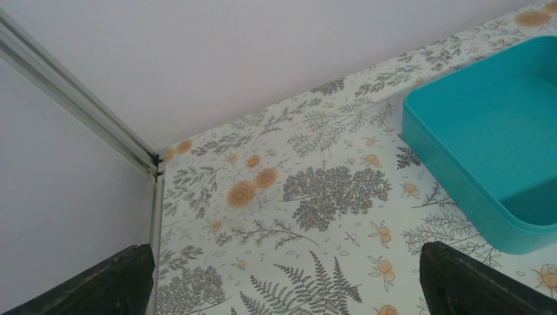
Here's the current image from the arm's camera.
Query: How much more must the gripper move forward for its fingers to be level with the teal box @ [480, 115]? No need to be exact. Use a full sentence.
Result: Along the tool axis, the teal box @ [480, 115] sits beyond the tool tip by 264mm.
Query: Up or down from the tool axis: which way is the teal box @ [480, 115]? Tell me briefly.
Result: It's down.
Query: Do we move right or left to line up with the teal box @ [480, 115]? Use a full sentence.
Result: To bring the tool in line with the teal box @ [480, 115], nudge it right.
